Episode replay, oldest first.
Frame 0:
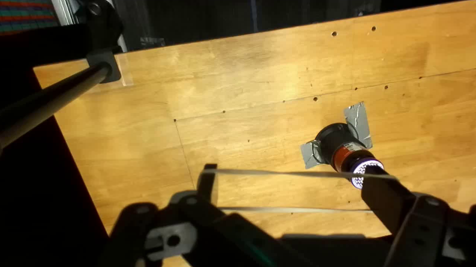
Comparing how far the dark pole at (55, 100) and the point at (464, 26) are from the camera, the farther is the point at (464, 26).
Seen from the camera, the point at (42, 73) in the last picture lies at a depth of 0.502 metres.
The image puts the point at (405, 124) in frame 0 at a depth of 0.643 metres.
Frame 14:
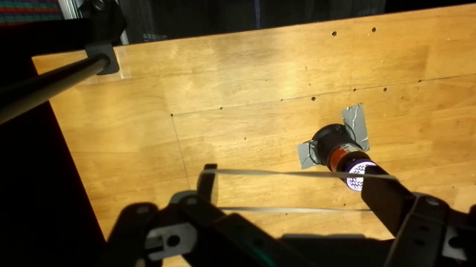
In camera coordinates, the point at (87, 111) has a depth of 0.547 metres.
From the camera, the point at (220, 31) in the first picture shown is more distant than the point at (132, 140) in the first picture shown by 0.706 metres.
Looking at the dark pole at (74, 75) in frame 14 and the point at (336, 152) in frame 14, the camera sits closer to the dark pole at (74, 75) in frame 14.
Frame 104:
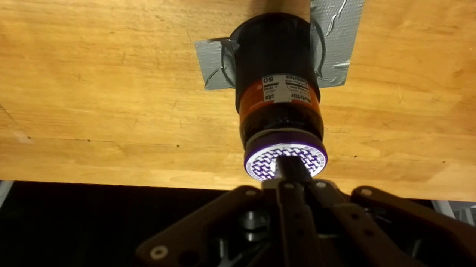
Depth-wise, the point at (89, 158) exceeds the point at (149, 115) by 0.087 metres.
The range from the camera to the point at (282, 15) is 0.265 metres.
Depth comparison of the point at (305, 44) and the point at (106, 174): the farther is the point at (106, 174).
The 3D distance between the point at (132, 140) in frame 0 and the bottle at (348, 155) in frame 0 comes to 0.439 metres.
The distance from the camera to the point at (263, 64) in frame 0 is 0.544 metres.
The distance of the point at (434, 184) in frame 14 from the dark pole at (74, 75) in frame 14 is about 0.846 metres.
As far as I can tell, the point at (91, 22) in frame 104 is 0.274 metres from the camera.
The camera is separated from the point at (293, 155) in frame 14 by 0.639 metres.
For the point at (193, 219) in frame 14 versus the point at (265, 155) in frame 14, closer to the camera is the point at (193, 219) in frame 14.
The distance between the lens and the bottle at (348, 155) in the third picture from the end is 0.537 metres.
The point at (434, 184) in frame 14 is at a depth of 0.721 metres.
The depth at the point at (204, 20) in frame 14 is 1.254 metres.
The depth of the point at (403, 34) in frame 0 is 0.553 metres.
